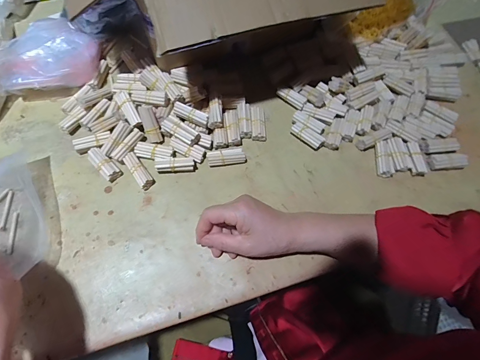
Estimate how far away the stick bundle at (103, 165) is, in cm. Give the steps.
Edges: (90, 149), (117, 178)
Actual span ≈ 5.8 cm
Span in pixels = sqrt((117 - 90)^2 + (178 - 149)^2) = 40 px
Focal length ≈ 290 px
Distance = focal length * actual span / span in pixels = 290 * 5.8 / 40 = 42.0 cm
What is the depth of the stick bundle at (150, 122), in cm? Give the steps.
Edges: (145, 105), (156, 143)
Actual span ≈ 5.9 cm
Span in pixels = sqrt((156 - 145)^2 + (143 - 105)^2) = 40 px
Distance = focal length * actual span / span in pixels = 290 * 5.9 / 40 = 42.8 cm
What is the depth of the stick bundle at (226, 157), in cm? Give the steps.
Edges: (206, 159), (245, 154)
Actual span ≈ 5.8 cm
Span in pixels = sqrt((245 - 206)^2 + (159 - 154)^2) = 39 px
Distance = focal length * actual span / span in pixels = 290 * 5.8 / 39 = 43.1 cm
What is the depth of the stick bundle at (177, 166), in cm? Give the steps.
Edges: (154, 166), (195, 164)
Actual span ≈ 6.0 cm
Span in pixels = sqrt((195 - 154)^2 + (166 - 164)^2) = 41 px
Distance = focal length * actual span / span in pixels = 290 * 6.0 / 41 = 42.4 cm
